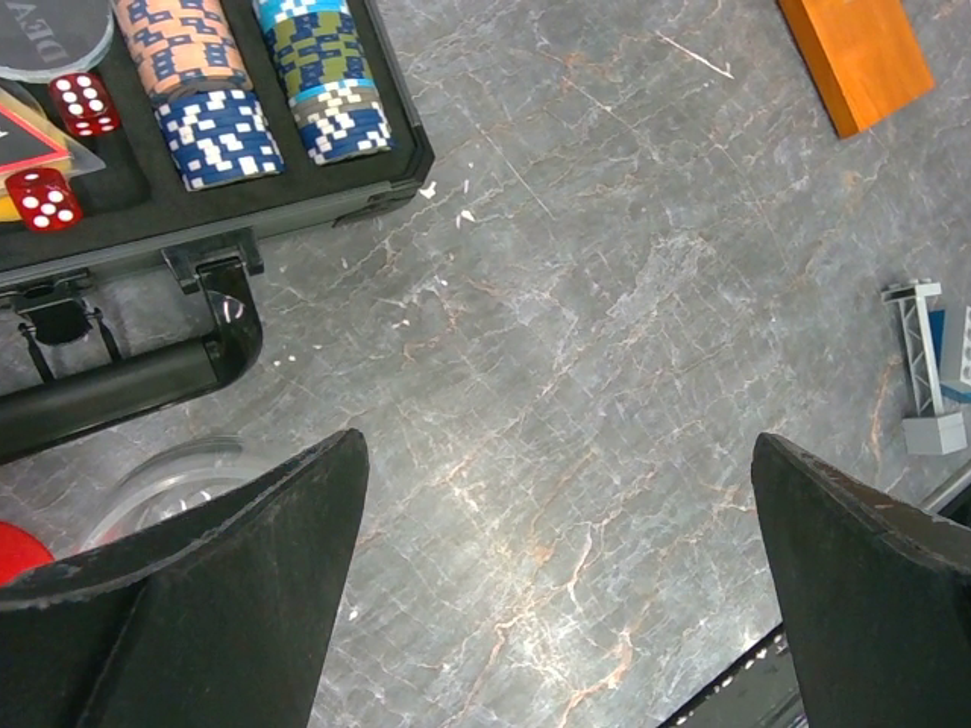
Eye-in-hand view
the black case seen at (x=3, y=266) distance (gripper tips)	0.227 metres.
